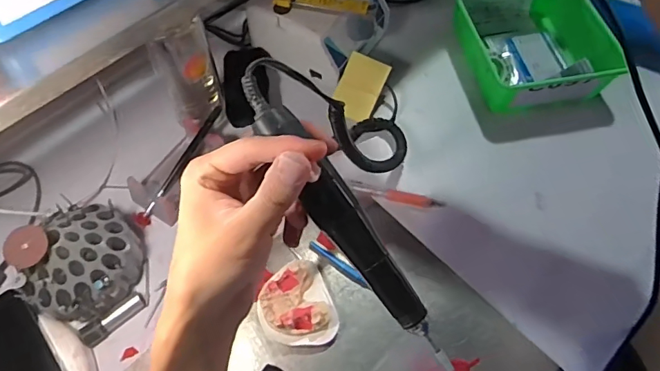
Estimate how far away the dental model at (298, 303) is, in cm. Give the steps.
Edges: (298, 260), (298, 347)
Physical size ≈ 8.1 cm
Apparent size = 347 − 260 = 87 px
Focal length ≈ 480 px
Depth = focal length × physical size / apparent size = 480 × 8.1 / 87 = 44.7 cm
